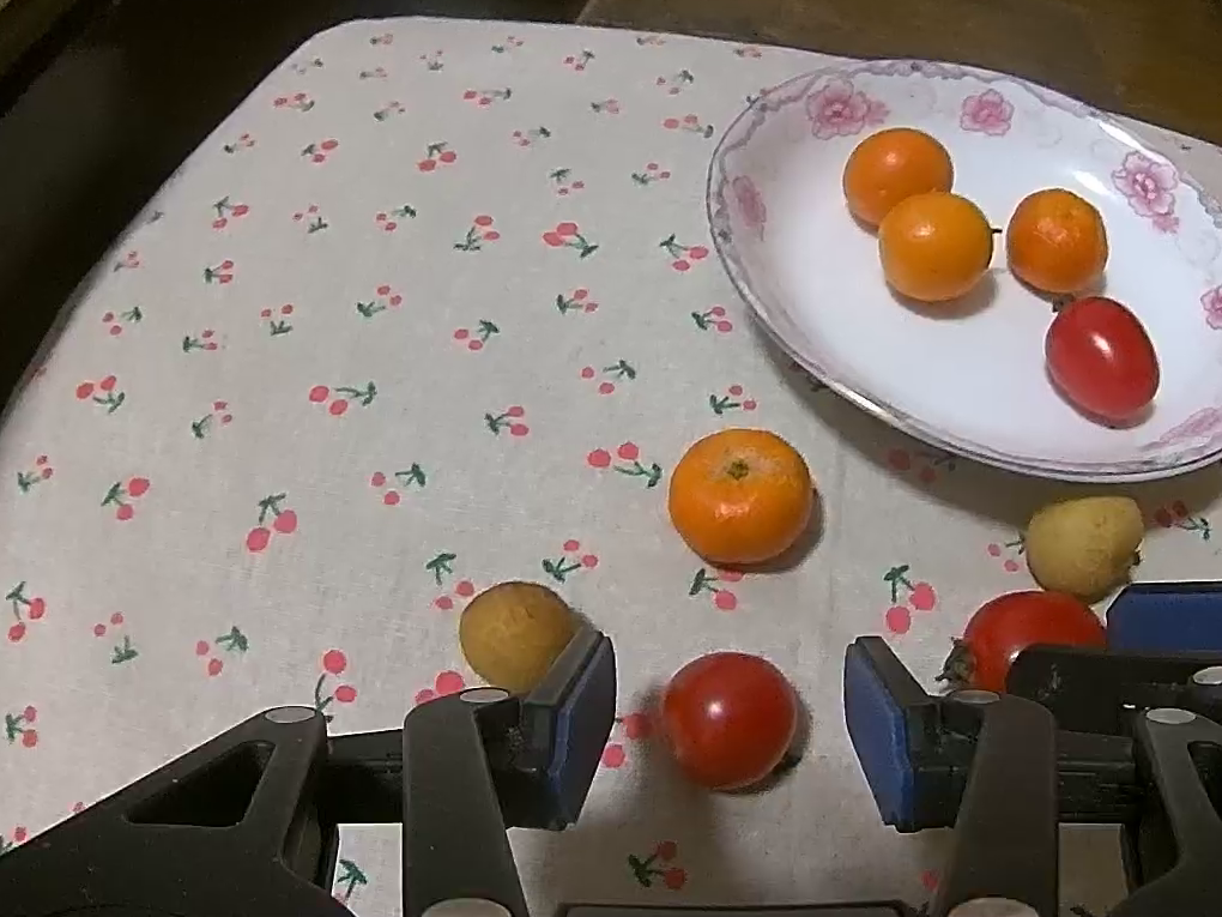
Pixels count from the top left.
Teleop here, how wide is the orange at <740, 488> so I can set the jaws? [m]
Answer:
I'd say 0.034 m.
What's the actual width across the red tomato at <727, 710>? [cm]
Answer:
About 2.8 cm, judging by the image.
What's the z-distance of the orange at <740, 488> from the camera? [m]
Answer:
About 0.206 m.
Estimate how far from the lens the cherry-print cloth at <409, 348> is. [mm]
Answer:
Roughly 245 mm from the viewpoint.
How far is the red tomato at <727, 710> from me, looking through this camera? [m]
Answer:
Looks like 0.173 m.
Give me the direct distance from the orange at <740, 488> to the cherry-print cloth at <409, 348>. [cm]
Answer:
Roughly 10.9 cm in a straight line.
